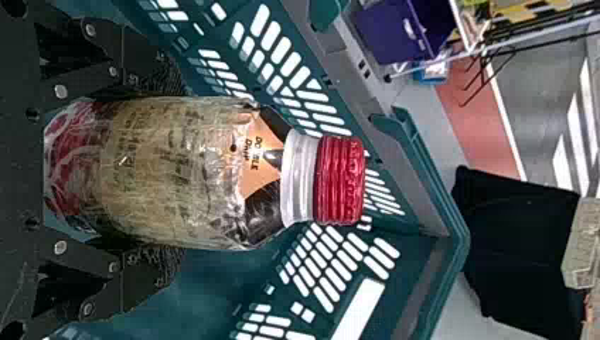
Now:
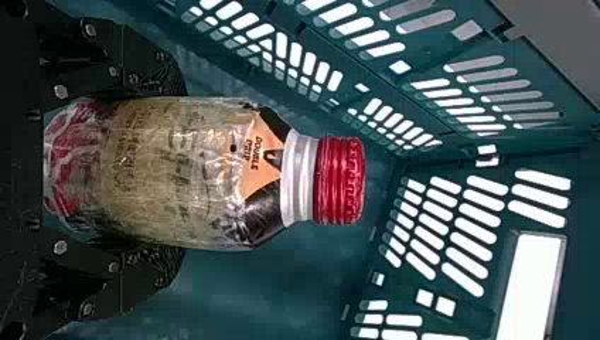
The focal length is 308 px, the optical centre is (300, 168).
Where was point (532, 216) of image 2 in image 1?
[374, 269]
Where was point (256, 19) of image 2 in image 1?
[243, 89]
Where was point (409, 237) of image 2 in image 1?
[300, 264]
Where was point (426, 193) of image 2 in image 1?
[321, 236]
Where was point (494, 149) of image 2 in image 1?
[370, 220]
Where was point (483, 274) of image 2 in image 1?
[336, 299]
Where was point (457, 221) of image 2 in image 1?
[333, 261]
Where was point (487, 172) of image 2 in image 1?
[360, 233]
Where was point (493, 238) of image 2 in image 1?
[349, 277]
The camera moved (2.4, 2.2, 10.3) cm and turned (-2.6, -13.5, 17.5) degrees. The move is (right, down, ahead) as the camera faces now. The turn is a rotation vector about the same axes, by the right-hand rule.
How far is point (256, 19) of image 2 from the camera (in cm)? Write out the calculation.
Match in image 1: (243, 89)
Lens distortion: small
Without the rotation = (243, 89) rotated by (2.6, 13.5, -17.5) degrees = (292, 86)
Shift in y = 86 − 19 = 67 px
Pixels from centre = 86 − 168 = -82 px
Depth = (focal length × move down − pixels from centre × move ahead) ÷ shift = (308 × 2.2 − (-82) × 10.3) ÷ 67 = (677.6 − (-844.6)) ÷ 67 = 1522.2 ÷ 67 = 22.7 cm
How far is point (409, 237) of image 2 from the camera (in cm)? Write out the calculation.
Match in image 1: (300, 264)
Lens distortion: small
Without the rotation = (300, 264) rotated by (2.6, 13.5, -17.5) degrees = (400, 237)
Shift in x = 400 − 409 = -9 px, too small to triangulate
Depth by eye ≈ 31.4 cm
